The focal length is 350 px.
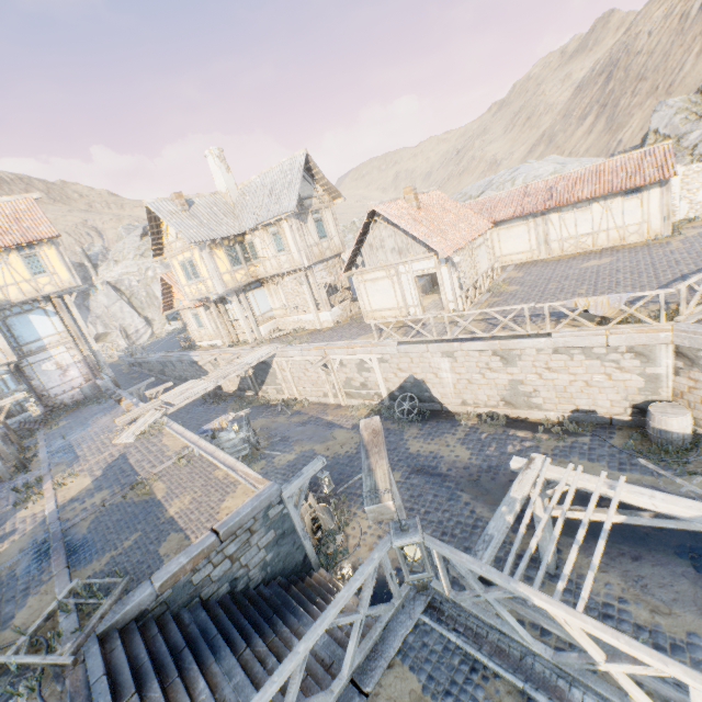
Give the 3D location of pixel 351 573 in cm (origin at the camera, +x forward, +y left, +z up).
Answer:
(963, -2, -610)

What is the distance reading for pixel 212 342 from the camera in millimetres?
27672

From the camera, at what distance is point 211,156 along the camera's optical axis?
22531mm

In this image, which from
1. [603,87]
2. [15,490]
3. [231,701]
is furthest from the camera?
[603,87]

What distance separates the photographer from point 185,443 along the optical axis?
1257cm

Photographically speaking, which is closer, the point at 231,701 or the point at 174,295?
the point at 231,701

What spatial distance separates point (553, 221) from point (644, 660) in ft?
75.3

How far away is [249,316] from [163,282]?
827 centimetres

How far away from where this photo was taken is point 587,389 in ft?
39.1

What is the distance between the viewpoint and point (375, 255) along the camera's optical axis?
18156 mm

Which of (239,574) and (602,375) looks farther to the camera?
(602,375)

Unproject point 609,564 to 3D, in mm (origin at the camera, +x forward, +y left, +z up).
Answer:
(7945, -5847, -4829)

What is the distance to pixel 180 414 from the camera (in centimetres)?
2509

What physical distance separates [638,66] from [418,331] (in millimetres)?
64470

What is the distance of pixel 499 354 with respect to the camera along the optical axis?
516 inches

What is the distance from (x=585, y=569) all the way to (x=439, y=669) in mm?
5669

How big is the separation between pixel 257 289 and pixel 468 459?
1762 cm

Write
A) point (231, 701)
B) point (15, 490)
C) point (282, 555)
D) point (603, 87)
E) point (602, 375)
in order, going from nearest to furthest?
1. point (231, 701)
2. point (282, 555)
3. point (602, 375)
4. point (15, 490)
5. point (603, 87)

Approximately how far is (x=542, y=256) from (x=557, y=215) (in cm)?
247

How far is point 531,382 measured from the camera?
12898 millimetres

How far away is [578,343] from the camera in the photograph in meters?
11.4

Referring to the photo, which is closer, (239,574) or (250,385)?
(239,574)

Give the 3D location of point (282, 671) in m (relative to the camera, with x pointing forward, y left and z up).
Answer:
(3.77, 0.74, -3.45)
